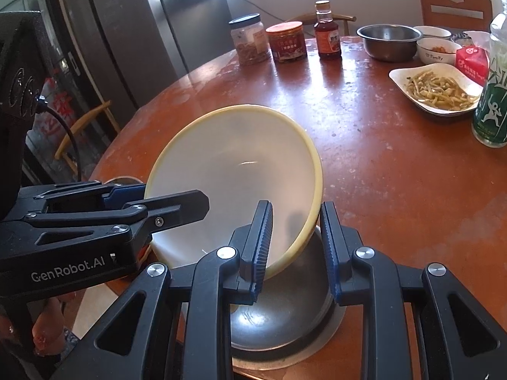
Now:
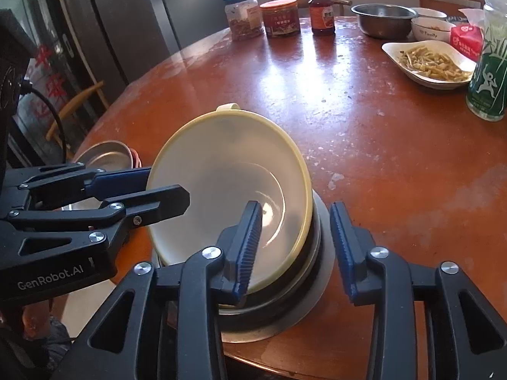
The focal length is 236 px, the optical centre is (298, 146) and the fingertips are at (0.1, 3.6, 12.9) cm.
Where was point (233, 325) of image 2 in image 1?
[249, 351]
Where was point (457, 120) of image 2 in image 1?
[462, 150]
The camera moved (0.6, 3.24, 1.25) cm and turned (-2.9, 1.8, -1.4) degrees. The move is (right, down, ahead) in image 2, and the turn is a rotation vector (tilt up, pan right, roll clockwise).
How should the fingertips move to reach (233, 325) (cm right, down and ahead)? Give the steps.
Match in image 1: (249, 351)
Lens distortion: too large to triangulate
Depth ≈ 11.0 cm
Right of the camera ≈ -4.0 cm
Down from the camera ≈ 11.0 cm
From the fingertips = (right, down, depth) − fingertips = (-4.0, 11.0, 11.0) − (0.1, 3.6, 12.9) = (-4.1, 7.4, -1.9) cm
Between the fingers? no
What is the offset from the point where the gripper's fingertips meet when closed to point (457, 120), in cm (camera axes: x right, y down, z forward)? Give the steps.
Match in image 1: (462, 150)
Lens distortion: too large to triangulate
Depth ≈ 27.0 cm
Right of the camera ≈ 21.8 cm
Down from the camera ≈ -3.5 cm
From the fingertips = (right, down, depth) − fingertips = (21.8, -3.5, 27.0) − (0.1, 3.6, 12.9) = (21.7, -7.1, 14.1) cm
Between the fingers? no
